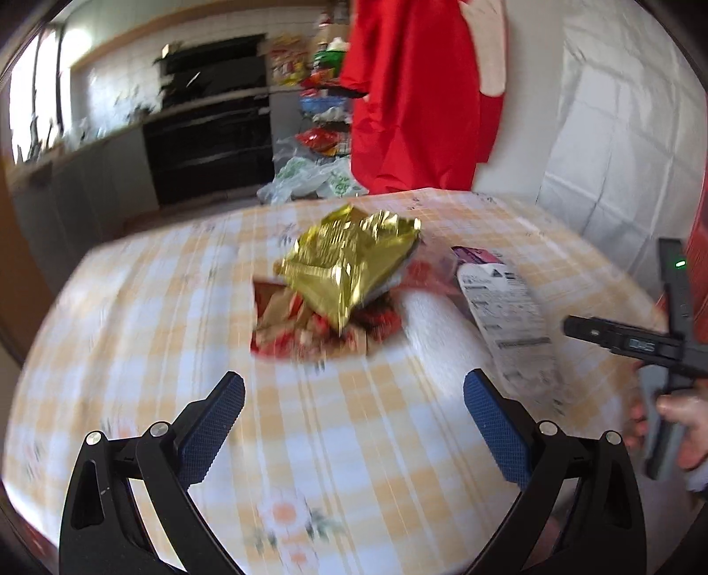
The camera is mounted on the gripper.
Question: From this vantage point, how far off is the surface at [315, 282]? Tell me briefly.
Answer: The distance between the lens and the surface at [315, 282] is 9.1 in.

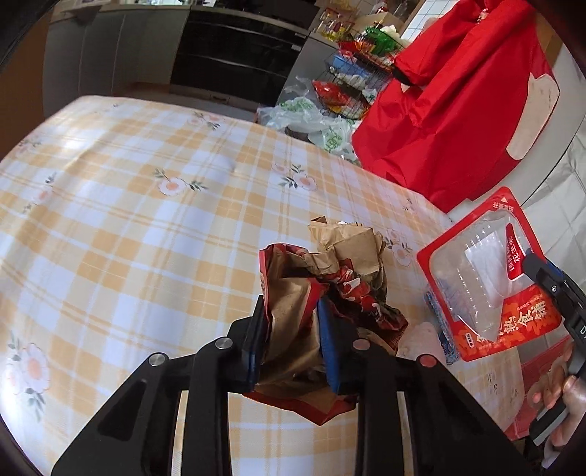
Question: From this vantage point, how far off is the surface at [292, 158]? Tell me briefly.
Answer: The distance between the lens and the surface at [292, 158] is 13.4 in.

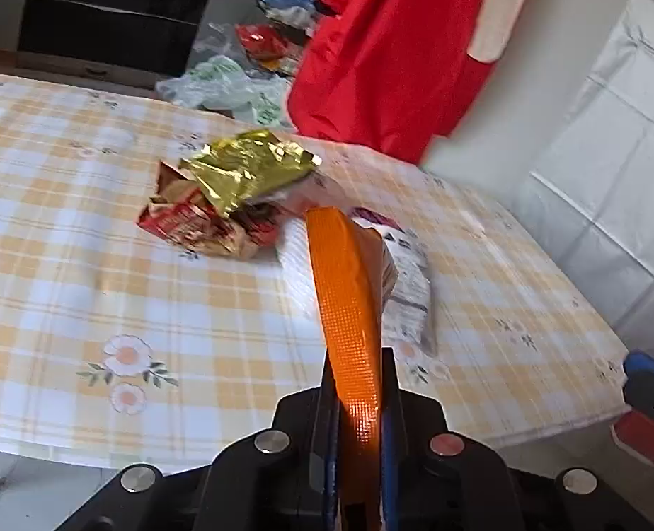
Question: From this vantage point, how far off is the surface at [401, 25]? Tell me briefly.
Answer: The distance between the lens and the surface at [401, 25] is 25.8 in.

